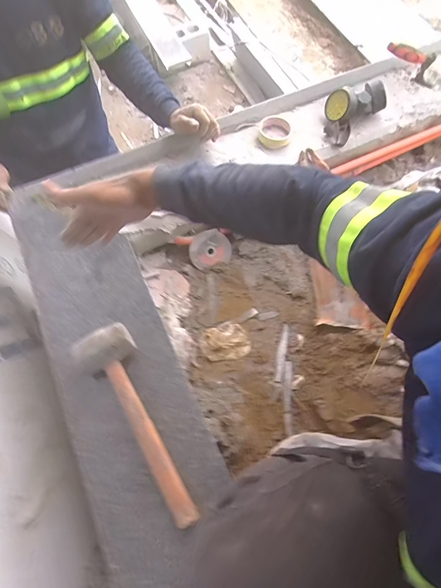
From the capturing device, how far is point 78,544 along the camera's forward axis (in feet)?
2.324

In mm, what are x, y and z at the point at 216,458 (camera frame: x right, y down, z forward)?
(-7, 272, 548)

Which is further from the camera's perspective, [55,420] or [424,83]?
[424,83]

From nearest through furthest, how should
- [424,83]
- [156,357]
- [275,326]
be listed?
[156,357] → [275,326] → [424,83]

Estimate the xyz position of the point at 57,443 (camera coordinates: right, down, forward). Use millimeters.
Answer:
(-391, 358, 793)

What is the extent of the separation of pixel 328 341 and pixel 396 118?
0.625 m

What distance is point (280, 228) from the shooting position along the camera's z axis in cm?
39.2

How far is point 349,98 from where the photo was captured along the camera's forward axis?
81.3cm

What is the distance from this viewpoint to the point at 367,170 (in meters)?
0.906

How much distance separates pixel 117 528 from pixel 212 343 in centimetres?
38.3

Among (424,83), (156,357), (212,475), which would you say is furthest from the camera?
(424,83)

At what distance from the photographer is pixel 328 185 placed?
0.345 meters

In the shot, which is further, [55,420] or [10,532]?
[55,420]

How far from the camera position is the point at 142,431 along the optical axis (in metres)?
0.528

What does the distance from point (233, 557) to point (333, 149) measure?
2.789ft

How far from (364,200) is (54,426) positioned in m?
0.848

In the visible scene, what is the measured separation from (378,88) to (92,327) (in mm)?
869

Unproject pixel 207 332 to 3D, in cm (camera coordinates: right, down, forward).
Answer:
(-3.1, 9.1, 78.3)

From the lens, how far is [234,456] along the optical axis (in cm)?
66.2

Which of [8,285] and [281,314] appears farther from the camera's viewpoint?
[8,285]

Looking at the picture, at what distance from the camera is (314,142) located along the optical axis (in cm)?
83.2

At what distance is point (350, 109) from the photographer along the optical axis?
0.827 meters

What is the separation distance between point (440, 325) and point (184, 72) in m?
2.835
